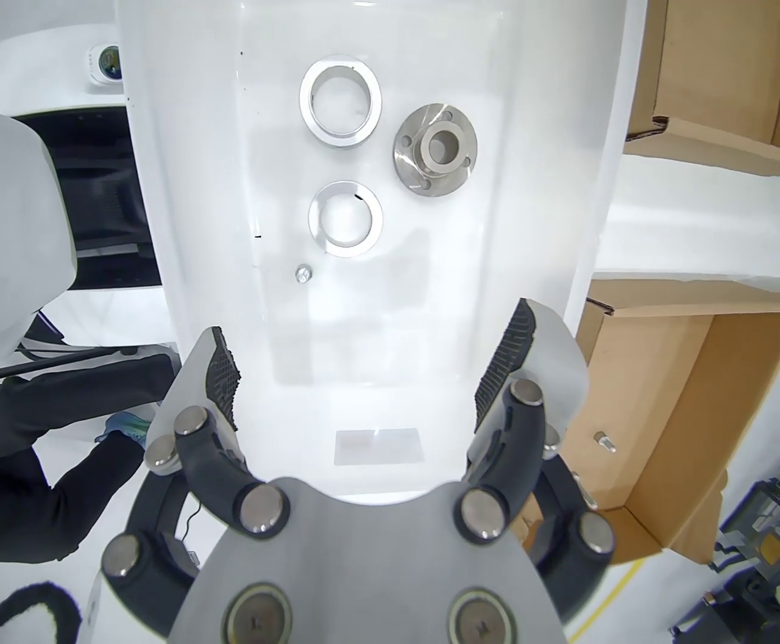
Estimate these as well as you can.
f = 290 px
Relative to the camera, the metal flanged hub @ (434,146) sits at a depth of 18.1 centimetres.
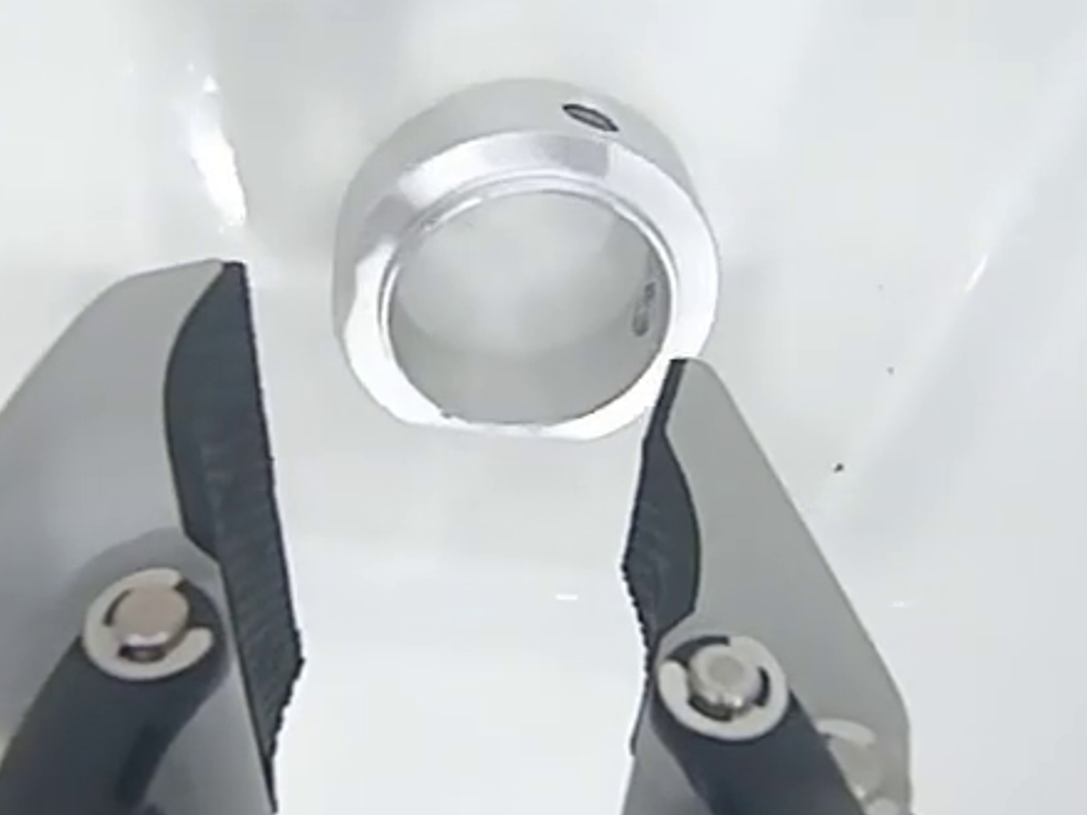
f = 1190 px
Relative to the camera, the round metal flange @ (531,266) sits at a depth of 16.0 centimetres.
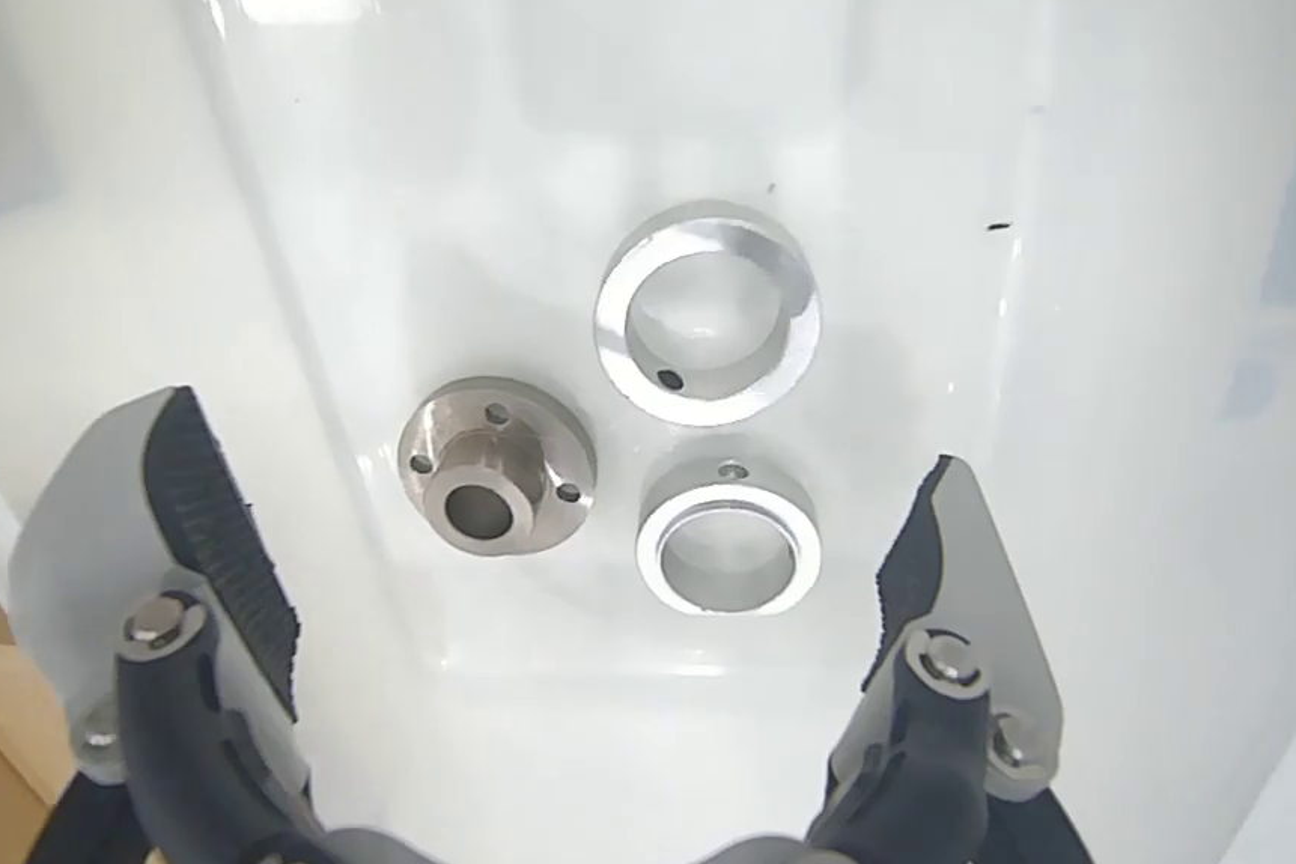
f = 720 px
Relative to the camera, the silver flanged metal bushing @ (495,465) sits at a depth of 18.2 centimetres.
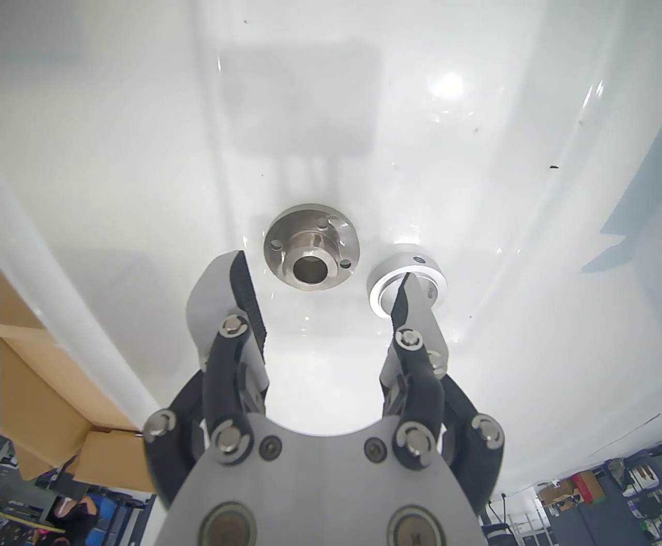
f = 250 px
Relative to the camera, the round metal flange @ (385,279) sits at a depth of 15.3 centimetres.
